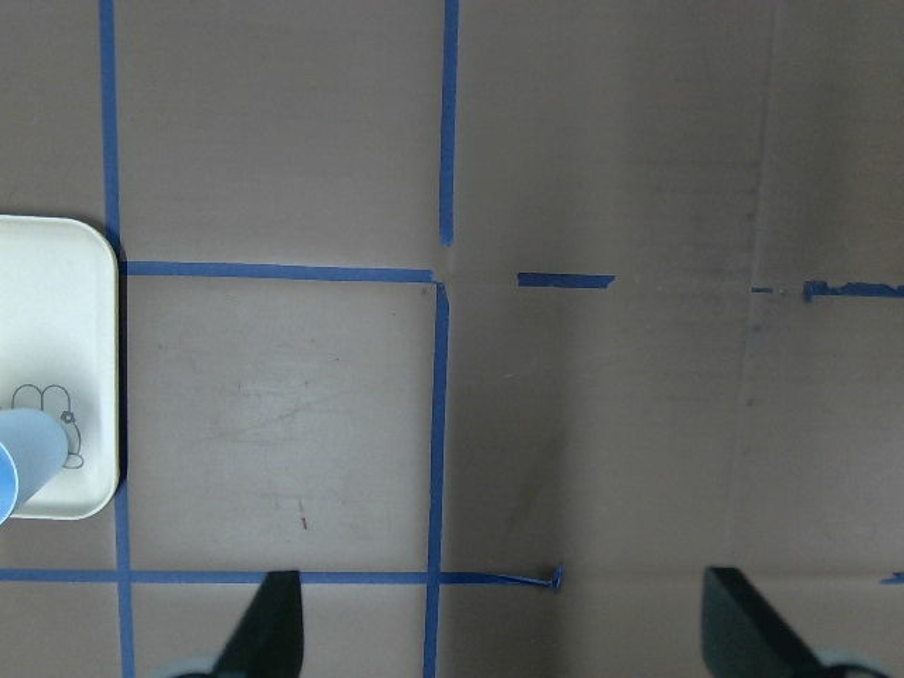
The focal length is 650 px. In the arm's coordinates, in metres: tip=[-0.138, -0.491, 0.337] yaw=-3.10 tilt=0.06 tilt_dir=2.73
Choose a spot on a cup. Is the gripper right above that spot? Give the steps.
Cup: at (33, 437)
Spot straight below the gripper: (448, 359)
Offset right in the picture ≈ -0.284 m
Offset up in the picture ≈ -0.041 m
Picture right, in the arm's axes = (cos(yaw), sin(yaw)) = (cos(-3.10), sin(-3.10)) = (-0.999, -0.042)
Picture up, in the arm's axes = (-sin(yaw), cos(yaw)) = (0.042, -0.999)
Move = offset right · picture right + offset up · picture up = -0.284 · (-0.999, -0.042) + (-0.041) · (0.042, -0.999) = (0.282, 0.053) m
New position = tip + move = (-0.138, -0.491) + (0.282, 0.053) = (0.144, -0.438) m
Distance to move = √(0.282² + 0.053²) = 0.287 m
Lined up (within 0.02 m)? 0.287 ≥ 0.02, so no
